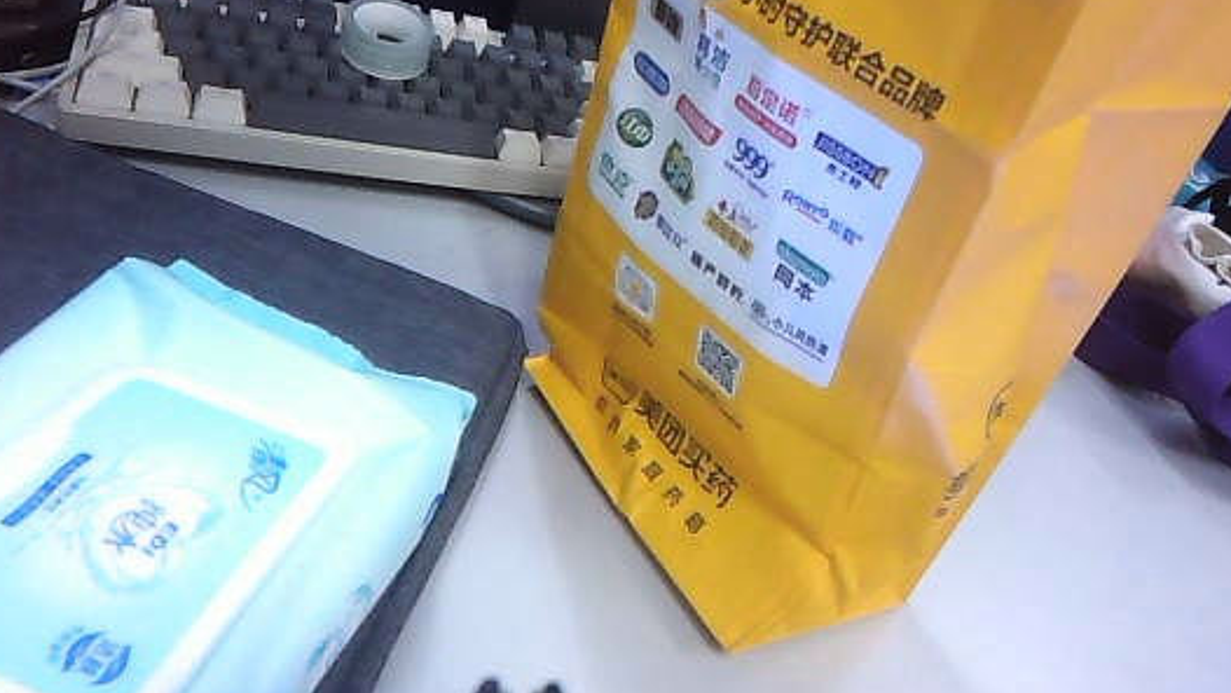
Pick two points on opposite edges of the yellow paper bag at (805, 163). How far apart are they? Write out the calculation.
Actual size ≈ 17.2 cm
Endpoints: (594, 91), (1123, 273)
Size in pixels = √((1123 - 594)² + (273 - 91)²) = 559 px
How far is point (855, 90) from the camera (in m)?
0.27
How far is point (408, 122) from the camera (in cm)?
53.0
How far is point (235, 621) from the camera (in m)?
0.24
